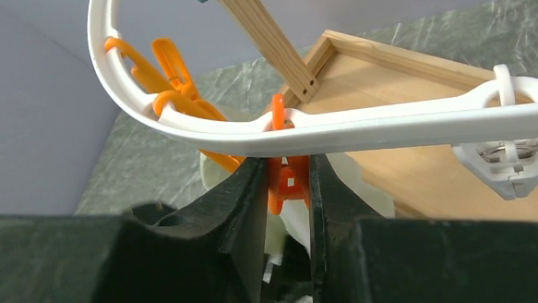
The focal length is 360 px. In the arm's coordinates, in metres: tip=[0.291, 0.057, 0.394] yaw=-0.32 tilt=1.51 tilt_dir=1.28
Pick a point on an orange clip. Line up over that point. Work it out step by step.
Orange clip: at (288, 178)
Where the gripper would land: (450, 295)
Gap right in the picture ≈ -0.001 m
Gap up in the picture ≈ -0.011 m (measured in the arm's xy plane; from this camera angle, the point appears above the landing spot)
Picture right, in the arm's axes = (cos(yaw), sin(yaw)) = (cos(-0.32), sin(-0.32)) = (0.949, -0.315)
Picture up, in the arm's axes = (-sin(yaw), cos(yaw)) = (0.315, 0.949)
Move = gap right * picture right + gap up * picture up = -0.001 * (0.949, -0.315) + (-0.011) * (0.315, 0.949) = (-0.004, -0.010) m
Goal = tip + move = (0.291, 0.057) + (-0.004, -0.010) = (0.287, 0.047) m
Distance to move = sqrt((-0.004)^2 + (-0.010)^2) = 0.011 m
Lined up before moving (within 0.02 m)? 0.011 < 0.02, so yes
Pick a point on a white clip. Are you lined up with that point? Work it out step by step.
White clip: at (513, 166)
Where the gripper would land: (450, 295)
Gap right in the picture ≈ 0.077 m
Gap up in the picture ≈ -0.022 m (measured in the arm's xy plane; from this camera angle, the point appears above the landing spot)
Picture right, in the arm's axes = (cos(yaw), sin(yaw)) = (cos(-0.32), sin(-0.32)) = (0.949, -0.315)
Picture up, in the arm's axes = (-sin(yaw), cos(yaw)) = (0.315, 0.949)
Move = gap right * picture right + gap up * picture up = 0.077 * (0.949, -0.315) + (-0.022) * (0.315, 0.949) = (0.066, -0.045) m
Goal = tip + move = (0.291, 0.057) + (0.066, -0.045) = (0.357, 0.012) m
Distance to move = sqrt(0.066^2 + (-0.045)^2) = 0.080 m
Lined up (within 0.02 m)? 0.080 >= 0.02, so no
